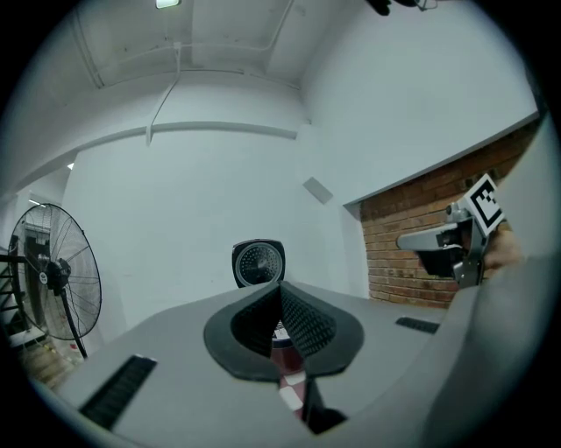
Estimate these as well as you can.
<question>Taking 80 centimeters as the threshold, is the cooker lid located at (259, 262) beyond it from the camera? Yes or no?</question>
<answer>No.</answer>
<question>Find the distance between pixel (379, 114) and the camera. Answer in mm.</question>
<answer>523 millimeters.</answer>
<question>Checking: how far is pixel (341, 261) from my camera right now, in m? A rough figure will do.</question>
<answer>0.86 meters.</answer>
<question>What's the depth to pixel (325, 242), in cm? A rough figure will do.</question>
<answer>97 centimeters.</answer>
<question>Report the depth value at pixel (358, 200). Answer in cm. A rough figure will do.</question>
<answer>81 centimeters.</answer>
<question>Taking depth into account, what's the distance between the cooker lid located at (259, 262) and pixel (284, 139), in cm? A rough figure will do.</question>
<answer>103 centimeters.</answer>
